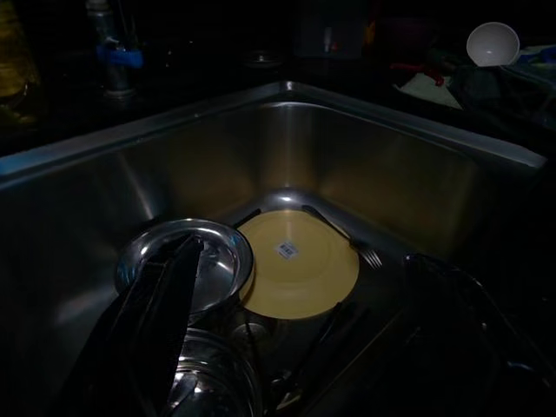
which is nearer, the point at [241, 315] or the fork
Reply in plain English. In the depth comparison of the point at [241, 315] and the fork, the closer one is the point at [241, 315].
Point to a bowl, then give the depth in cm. [217, 382], 35.2 centimetres
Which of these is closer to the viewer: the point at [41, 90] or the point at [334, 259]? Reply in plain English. Weighing the point at [41, 90] against the point at [334, 259] for camera distance, the nearer is the point at [41, 90].
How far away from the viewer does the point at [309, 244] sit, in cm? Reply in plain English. The point at [309, 244] sits 53.3 centimetres from the camera.
